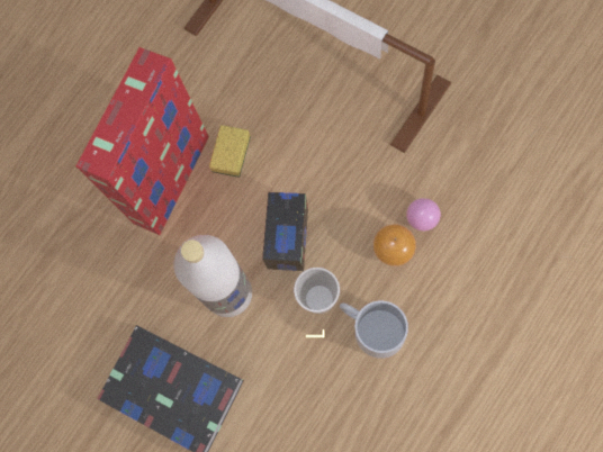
- Between the box @ (285, 231) and the sponge @ (230, 151), how far is it? Use a full sentence.
- The 3D distance between the sponge @ (230, 151) and the box @ (285, 231) comes to 0.7 feet.
- Find the depth of the box @ (285, 231). Use a full sentence.
- The box @ (285, 231) lies at roughly 4.3 feet from the camera.
- In this picture, how far from the camera is the book @ (170, 390)? Use a full sentence.
- Looking through the camera, the book @ (170, 390) is about 4.3 feet away.
- What's the distance from my viewpoint to the point at (150, 359)? Use a full sentence.
- The point at (150, 359) lies at roughly 4.3 feet from the camera.
- I need the actual distance from the point at (171, 83) to the book @ (170, 390), not the on-screen one. Use a full sentence.
- The distance from the point at (171, 83) to the book @ (170, 390) is 1.7 feet.
- Estimate the camera's range to the sponge @ (230, 151). Use a full sentence.
- From the lens, the sponge @ (230, 151) is about 4.6 feet away.
- please estimate depth for the point at (198, 380)
Use a full sentence.
- By my estimate, the point at (198, 380) is 4.3 feet from the camera.
- How far is it from the point at (236, 250) over to the point at (150, 359)? Use a full sentence.
- The point at (236, 250) and the point at (150, 359) are 0.8 feet apart.
